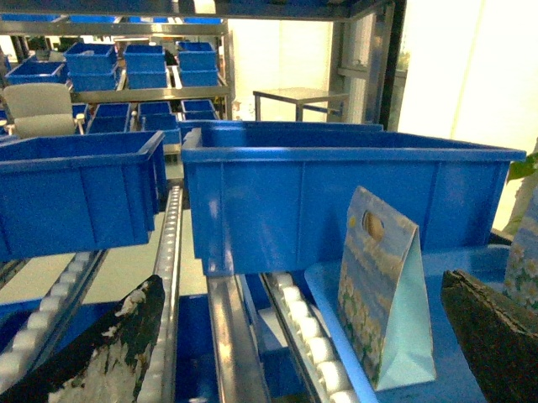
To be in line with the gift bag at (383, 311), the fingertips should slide 3.2 inches right.
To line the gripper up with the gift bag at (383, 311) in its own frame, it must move 5.8 inches down.
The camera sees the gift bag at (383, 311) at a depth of 11.1 inches.
